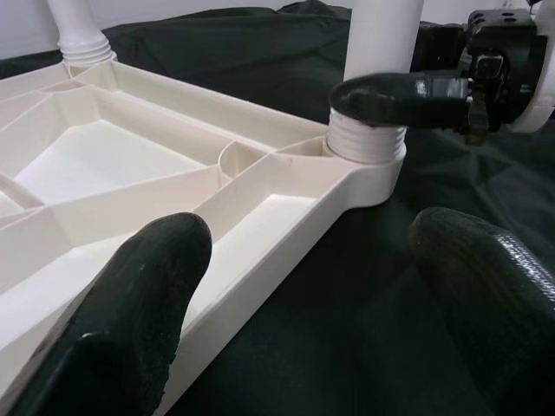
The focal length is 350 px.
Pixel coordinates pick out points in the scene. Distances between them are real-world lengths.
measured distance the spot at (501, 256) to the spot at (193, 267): 6.7 cm
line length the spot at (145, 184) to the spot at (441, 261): 16.5 cm
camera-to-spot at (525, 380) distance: 6.1 cm
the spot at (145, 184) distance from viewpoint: 19.9 cm
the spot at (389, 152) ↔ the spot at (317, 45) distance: 35.1 cm
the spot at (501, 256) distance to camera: 6.8 cm
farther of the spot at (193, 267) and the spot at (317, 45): the spot at (317, 45)
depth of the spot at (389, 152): 21.7 cm
